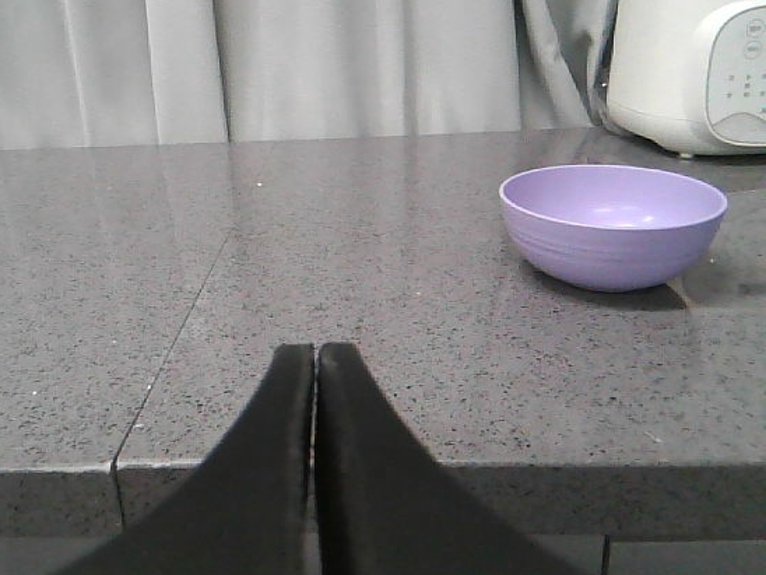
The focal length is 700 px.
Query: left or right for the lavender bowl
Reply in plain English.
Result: Horizontally, the lavender bowl is offset from the gripper to the right.
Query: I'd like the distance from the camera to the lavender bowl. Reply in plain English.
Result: The lavender bowl is at a depth of 0.404 meters.
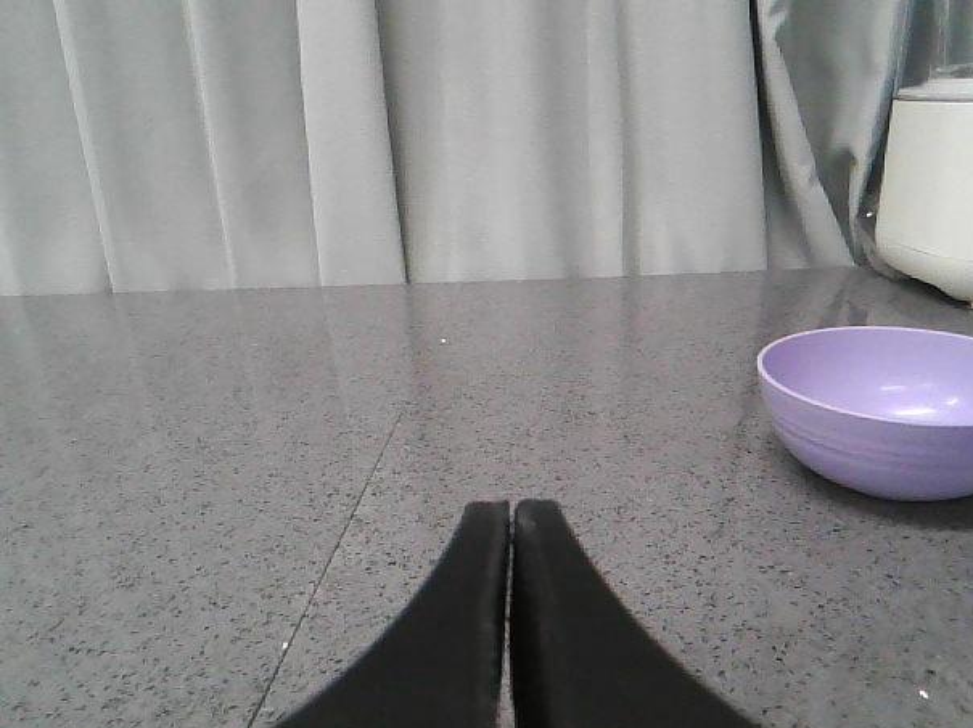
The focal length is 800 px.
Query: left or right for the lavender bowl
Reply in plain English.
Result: Horizontally, the lavender bowl is offset from the gripper to the right.
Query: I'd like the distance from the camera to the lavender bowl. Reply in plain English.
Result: The lavender bowl is at a depth of 0.447 meters.
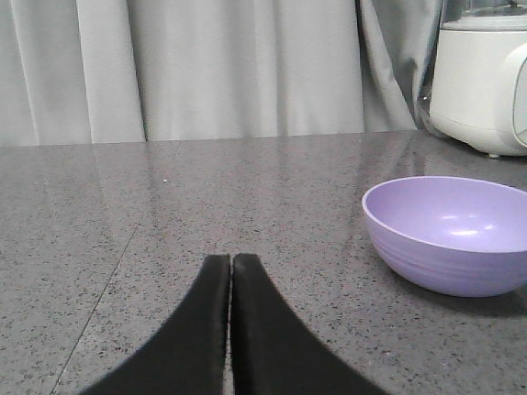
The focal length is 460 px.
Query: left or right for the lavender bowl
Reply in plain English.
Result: Horizontally, the lavender bowl is offset from the gripper to the right.
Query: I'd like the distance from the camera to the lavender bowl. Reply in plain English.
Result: The lavender bowl is at a depth of 0.388 meters.
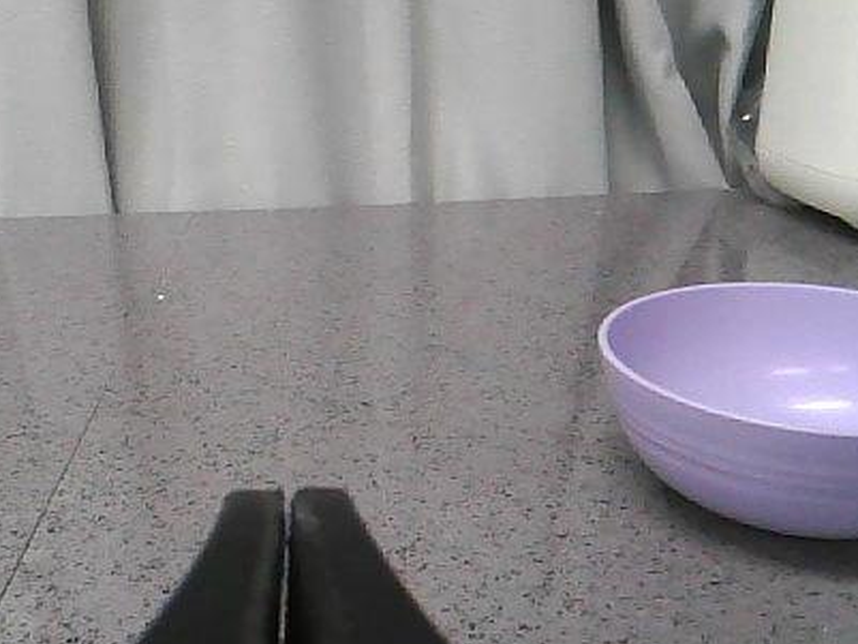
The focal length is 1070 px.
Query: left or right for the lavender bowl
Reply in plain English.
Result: Horizontally, the lavender bowl is offset from the gripper to the right.
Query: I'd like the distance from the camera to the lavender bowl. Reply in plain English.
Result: The lavender bowl is at a depth of 0.411 meters.
